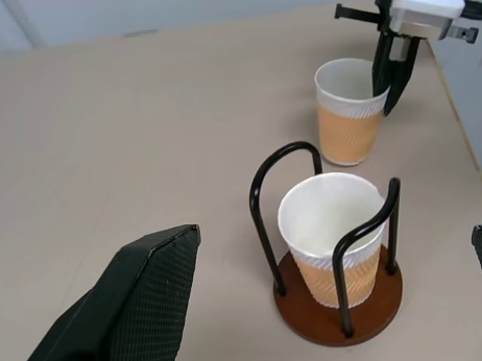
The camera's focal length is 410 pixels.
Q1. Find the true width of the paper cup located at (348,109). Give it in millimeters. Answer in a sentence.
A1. Width-wise, the paper cup located at (348,109) comes in at 59mm.

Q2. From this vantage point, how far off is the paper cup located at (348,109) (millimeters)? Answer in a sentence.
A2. Looking through the camera, the paper cup located at (348,109) is about 359mm away.

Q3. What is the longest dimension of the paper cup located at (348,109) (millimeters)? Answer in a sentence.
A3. The overall length of the paper cup located at (348,109) works out to 101mm.

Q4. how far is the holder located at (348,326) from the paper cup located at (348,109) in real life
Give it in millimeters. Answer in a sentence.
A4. The actual distance between the paper cup located at (348,109) and the holder located at (348,326) is close to 184mm.

